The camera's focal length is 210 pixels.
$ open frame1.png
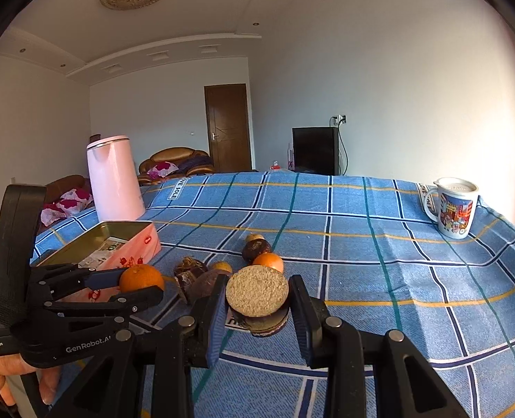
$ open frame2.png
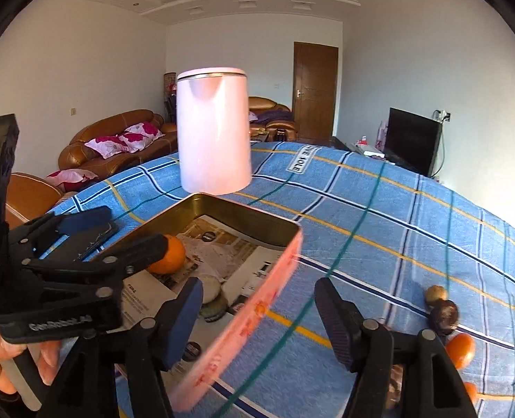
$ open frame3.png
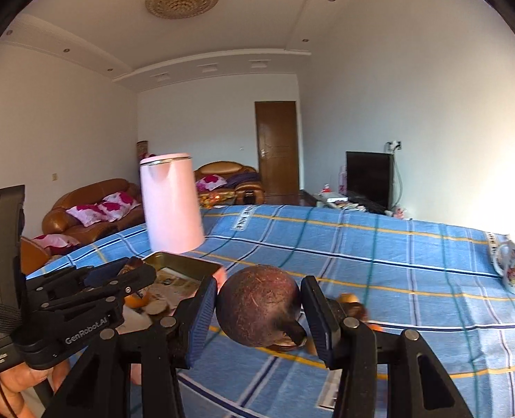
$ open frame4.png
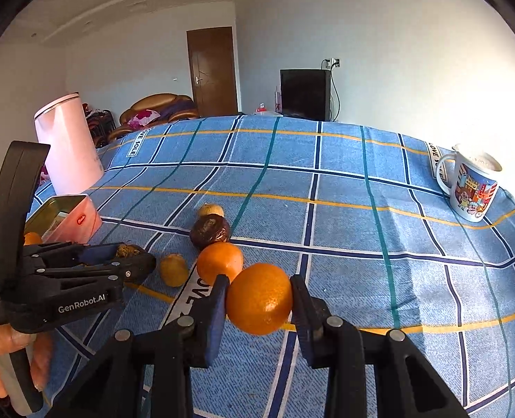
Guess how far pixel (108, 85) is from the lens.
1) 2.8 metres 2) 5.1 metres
1)
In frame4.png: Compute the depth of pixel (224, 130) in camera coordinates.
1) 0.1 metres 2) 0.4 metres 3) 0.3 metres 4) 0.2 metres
2)
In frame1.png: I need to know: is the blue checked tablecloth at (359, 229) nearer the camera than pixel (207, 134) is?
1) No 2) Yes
2)
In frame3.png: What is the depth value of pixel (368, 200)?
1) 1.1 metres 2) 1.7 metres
2)
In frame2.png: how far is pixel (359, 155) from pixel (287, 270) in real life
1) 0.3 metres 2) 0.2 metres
1)
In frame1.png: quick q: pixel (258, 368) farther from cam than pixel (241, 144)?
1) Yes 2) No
2)
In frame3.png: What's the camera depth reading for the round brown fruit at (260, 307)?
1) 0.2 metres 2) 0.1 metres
2)
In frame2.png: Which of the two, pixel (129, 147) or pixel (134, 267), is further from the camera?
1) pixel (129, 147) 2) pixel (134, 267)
1)
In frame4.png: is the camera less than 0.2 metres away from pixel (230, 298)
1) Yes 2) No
1)
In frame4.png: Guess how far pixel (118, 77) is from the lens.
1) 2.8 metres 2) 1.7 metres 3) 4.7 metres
1)
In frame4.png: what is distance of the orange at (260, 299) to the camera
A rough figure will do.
0.1 metres
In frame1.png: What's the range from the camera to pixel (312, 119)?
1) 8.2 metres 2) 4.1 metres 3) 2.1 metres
3)
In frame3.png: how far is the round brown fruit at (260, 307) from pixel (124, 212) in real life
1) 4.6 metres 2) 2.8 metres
2)
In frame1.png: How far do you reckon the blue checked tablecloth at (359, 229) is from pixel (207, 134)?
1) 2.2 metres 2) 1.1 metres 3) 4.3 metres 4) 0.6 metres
3)
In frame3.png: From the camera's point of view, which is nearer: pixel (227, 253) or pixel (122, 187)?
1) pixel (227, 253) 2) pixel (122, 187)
1)
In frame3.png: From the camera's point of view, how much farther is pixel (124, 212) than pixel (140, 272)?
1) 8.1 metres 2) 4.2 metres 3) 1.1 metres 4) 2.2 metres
4)
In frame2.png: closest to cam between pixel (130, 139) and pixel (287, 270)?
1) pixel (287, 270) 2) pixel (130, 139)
1)
